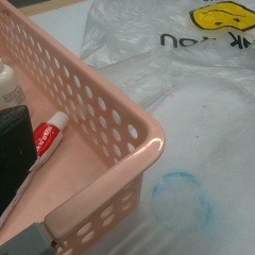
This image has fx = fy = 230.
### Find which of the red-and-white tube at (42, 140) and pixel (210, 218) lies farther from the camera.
red-and-white tube at (42, 140)

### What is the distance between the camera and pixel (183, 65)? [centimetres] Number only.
29

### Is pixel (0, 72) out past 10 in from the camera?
no

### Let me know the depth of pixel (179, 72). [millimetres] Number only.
277

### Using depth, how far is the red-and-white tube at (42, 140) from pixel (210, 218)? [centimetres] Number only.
14

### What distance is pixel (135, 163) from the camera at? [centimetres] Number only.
10

